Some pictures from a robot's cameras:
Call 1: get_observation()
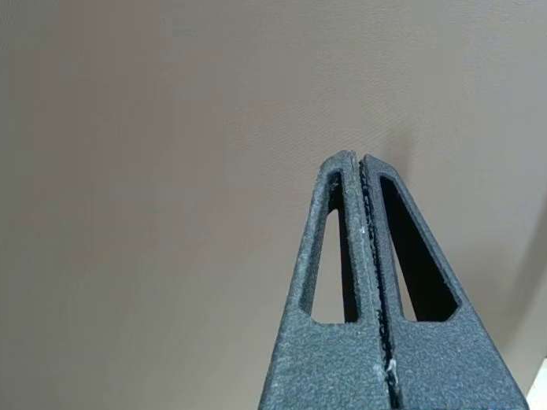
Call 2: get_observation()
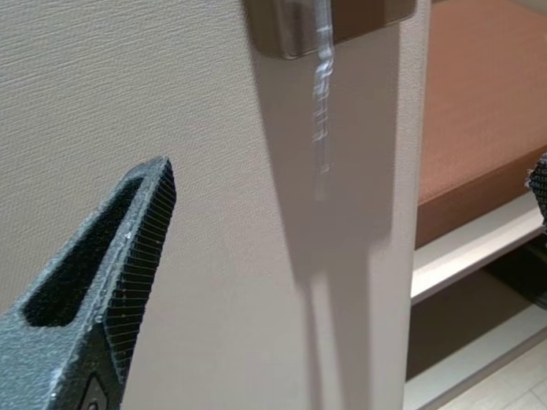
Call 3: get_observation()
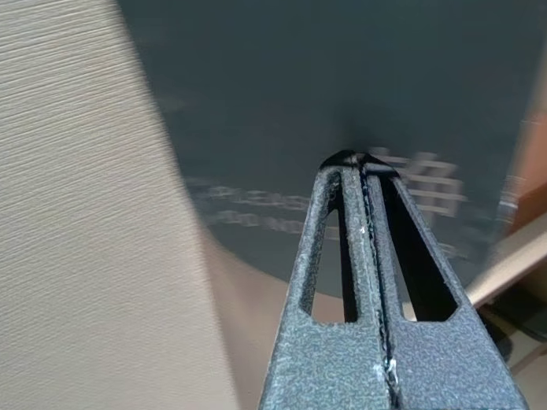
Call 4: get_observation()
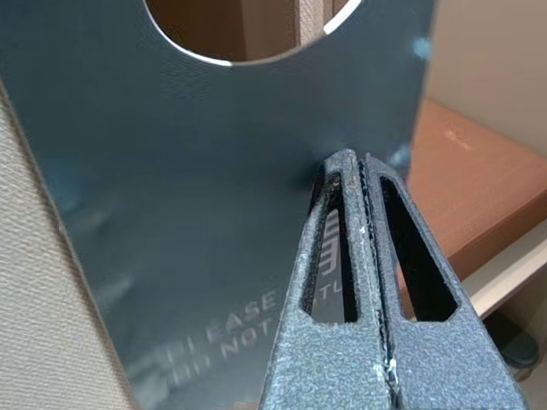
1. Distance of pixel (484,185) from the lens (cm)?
76.1
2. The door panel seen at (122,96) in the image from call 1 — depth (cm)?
41.1
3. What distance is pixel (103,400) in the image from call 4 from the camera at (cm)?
19.4
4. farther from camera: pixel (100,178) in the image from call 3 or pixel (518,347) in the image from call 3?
pixel (518,347) in the image from call 3
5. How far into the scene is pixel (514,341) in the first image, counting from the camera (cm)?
62.8
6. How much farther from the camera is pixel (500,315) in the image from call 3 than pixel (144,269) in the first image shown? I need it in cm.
49.5
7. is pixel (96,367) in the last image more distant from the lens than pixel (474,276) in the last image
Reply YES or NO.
NO.
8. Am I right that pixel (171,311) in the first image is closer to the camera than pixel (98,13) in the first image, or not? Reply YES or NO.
NO.
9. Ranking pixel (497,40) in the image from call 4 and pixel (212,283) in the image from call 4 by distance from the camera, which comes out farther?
pixel (497,40) in the image from call 4
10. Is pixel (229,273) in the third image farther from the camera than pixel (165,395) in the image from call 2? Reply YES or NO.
NO.
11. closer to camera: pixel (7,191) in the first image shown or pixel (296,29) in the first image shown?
pixel (296,29) in the first image shown
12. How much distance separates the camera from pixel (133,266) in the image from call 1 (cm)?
54.4
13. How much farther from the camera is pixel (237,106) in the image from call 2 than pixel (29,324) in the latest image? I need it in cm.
7.5
